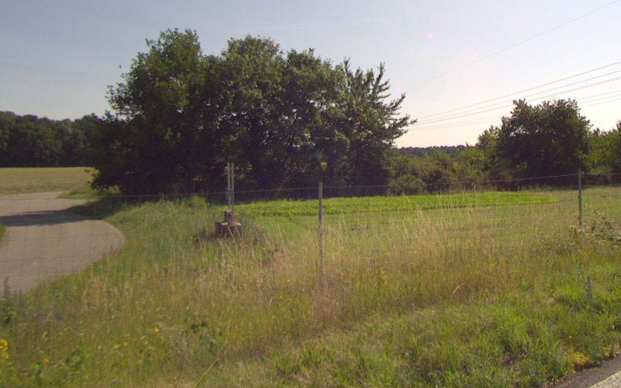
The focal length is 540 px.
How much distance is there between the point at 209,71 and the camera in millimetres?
28637

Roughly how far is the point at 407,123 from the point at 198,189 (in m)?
15.1

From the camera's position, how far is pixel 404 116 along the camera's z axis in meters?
35.4

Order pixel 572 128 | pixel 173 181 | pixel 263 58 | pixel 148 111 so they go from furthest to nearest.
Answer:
pixel 572 128 > pixel 263 58 > pixel 173 181 > pixel 148 111

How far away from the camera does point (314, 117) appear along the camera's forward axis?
28.7m

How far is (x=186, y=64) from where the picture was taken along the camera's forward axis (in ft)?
88.5

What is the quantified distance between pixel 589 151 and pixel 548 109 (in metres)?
4.54

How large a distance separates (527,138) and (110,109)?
31437mm

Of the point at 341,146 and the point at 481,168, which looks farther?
the point at 481,168

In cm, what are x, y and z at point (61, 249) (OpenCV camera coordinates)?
(-682, 143, 1576)

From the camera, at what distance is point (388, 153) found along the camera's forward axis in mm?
36026

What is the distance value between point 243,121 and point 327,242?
45.3 feet

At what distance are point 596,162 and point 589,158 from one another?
261 centimetres

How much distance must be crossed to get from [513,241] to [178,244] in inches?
379

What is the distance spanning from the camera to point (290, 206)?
24.1m

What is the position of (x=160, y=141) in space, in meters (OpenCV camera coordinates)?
(-7.00, -2.42, 25.99)

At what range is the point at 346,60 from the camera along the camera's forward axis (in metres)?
36.1

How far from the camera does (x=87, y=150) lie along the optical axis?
89.3 ft

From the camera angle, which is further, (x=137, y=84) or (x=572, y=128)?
(x=572, y=128)

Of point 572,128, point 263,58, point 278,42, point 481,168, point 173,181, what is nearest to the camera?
point 173,181

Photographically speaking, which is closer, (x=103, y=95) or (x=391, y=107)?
(x=103, y=95)

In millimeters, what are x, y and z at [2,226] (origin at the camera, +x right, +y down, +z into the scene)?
(-10954, 1058, 20601)

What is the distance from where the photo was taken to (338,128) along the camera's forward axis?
31.1m
